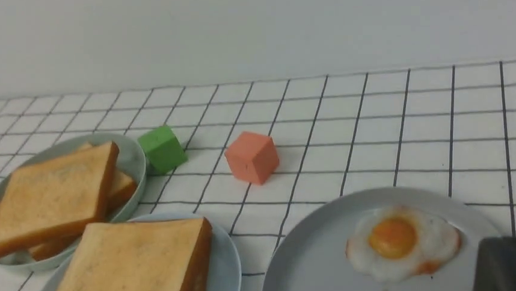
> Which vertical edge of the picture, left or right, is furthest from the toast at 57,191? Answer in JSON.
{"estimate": "right"}
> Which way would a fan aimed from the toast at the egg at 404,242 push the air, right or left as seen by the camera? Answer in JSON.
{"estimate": "right"}
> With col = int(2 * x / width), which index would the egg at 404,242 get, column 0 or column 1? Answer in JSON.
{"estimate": "column 1"}
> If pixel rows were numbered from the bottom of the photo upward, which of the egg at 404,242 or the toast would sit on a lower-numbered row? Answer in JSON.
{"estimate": "the egg"}
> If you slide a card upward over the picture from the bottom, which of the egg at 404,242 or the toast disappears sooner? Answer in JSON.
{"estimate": "the egg"}
